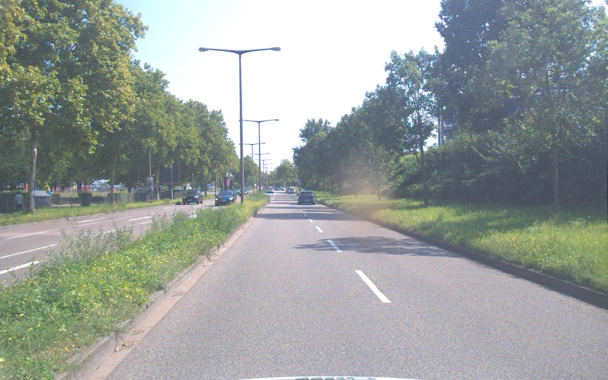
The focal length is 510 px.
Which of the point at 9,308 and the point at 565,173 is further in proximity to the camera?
the point at 565,173

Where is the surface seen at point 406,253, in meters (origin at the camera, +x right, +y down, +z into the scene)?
(2.45, 1.59, 12.86)

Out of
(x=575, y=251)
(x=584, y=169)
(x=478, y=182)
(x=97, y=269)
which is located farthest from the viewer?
(x=478, y=182)

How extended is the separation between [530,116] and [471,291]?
11.9 metres

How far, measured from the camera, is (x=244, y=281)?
8678mm

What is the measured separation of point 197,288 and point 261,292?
1.06 m

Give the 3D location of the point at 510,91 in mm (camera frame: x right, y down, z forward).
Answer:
(7242, -3272, 18331)

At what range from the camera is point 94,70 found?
1271 inches

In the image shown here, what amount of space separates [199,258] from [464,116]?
27.7 meters

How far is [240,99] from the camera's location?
33235 millimetres

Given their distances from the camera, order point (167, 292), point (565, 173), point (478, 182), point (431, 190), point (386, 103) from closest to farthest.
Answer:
point (167, 292) → point (565, 173) → point (478, 182) → point (386, 103) → point (431, 190)

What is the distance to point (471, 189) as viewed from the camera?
90.8ft

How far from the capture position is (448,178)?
39721 millimetres

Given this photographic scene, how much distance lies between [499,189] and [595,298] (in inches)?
711

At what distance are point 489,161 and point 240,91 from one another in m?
15.9

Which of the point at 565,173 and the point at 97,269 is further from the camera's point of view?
the point at 565,173

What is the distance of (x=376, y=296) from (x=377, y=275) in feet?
6.68

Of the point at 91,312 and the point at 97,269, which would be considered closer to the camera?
the point at 91,312

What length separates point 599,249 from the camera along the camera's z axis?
9312 millimetres

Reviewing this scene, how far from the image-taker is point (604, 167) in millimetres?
19632

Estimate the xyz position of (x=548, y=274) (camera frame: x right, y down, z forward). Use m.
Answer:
(4.13, 1.44, 8.82)

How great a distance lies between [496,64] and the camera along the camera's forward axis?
16.3 metres

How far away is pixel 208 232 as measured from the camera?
13.5 m
